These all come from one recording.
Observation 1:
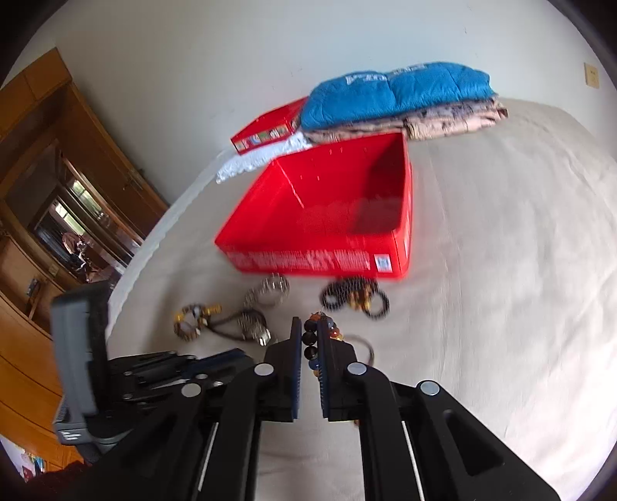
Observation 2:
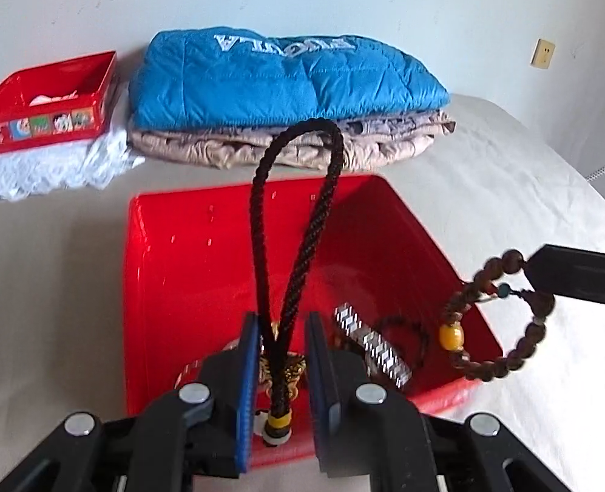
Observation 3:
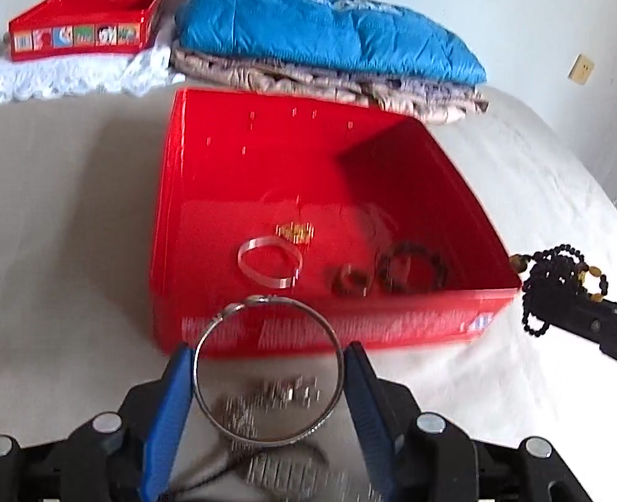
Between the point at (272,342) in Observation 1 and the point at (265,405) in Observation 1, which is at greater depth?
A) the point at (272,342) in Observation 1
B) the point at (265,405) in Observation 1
A
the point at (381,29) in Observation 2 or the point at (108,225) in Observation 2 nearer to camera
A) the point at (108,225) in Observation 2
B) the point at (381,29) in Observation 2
A
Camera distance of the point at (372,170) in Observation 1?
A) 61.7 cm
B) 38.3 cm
B
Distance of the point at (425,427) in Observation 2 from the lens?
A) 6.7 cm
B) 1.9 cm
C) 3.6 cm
A
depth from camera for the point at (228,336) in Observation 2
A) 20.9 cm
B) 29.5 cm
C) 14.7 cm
B
